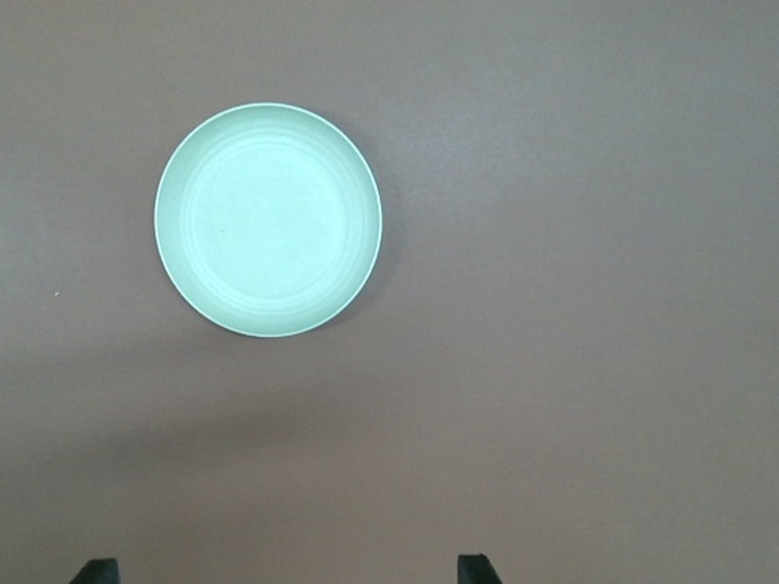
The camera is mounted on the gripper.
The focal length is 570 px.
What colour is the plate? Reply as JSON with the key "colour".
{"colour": "light mint green"}
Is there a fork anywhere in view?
No, there is no fork in view.
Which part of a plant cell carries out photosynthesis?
The chloroplast
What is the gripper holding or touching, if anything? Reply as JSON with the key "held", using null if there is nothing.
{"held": null}
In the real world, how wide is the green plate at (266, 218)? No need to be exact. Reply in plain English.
Maybe 23 cm.
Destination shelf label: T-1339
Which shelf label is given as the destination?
The destination shelf label is T-1339.
